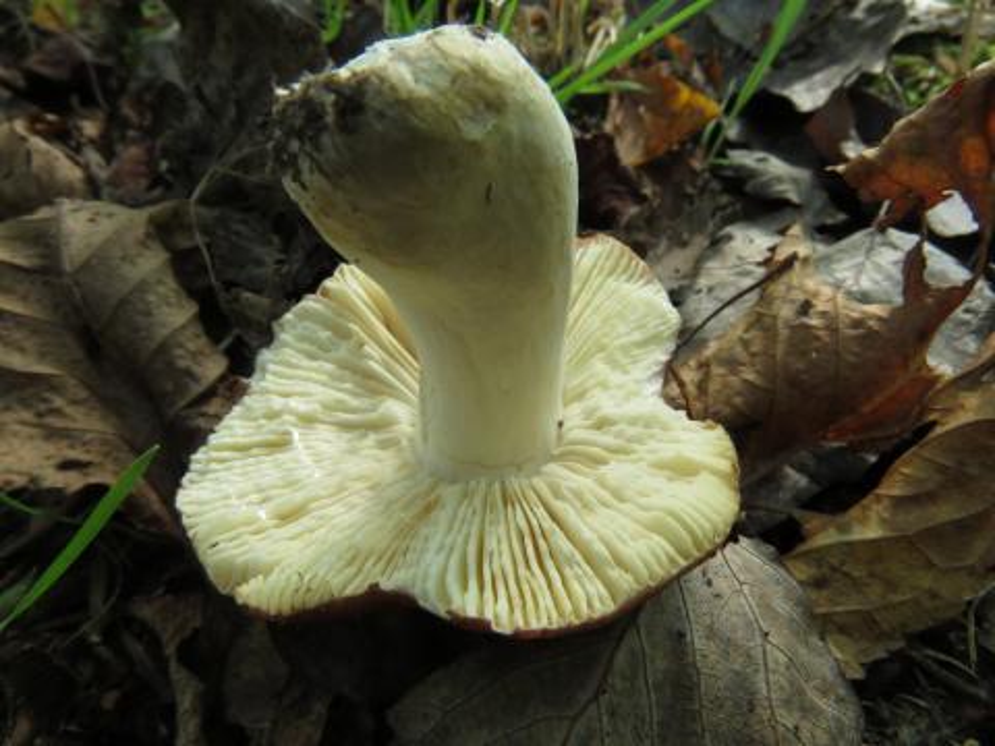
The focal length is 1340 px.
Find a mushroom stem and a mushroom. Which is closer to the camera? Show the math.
Mushroom stem: at (450, 226), depth ≈ 16.3 cm
Mushroom: at (457, 371), depth ≈ 18.9 cm
Comparison: 16.3 < 18.9
Closer to the camera: mushroom stem
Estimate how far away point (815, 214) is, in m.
0.25
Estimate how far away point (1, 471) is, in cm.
20.6
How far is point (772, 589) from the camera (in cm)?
18.7
